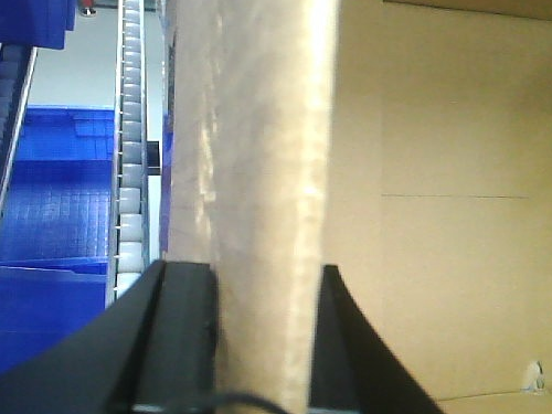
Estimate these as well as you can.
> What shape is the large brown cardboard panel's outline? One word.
Rectangular
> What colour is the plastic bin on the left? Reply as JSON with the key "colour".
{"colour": "blue"}
> So how far away from us is the roller track at x=127, y=158 in this picture (inches)? Digits only.
24.2
> Given the spot at pixel x=285, y=141 and the spot at pixel x=425, y=54, return the one closer to the camera.
spot at pixel x=285, y=141
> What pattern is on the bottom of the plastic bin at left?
a fine grid
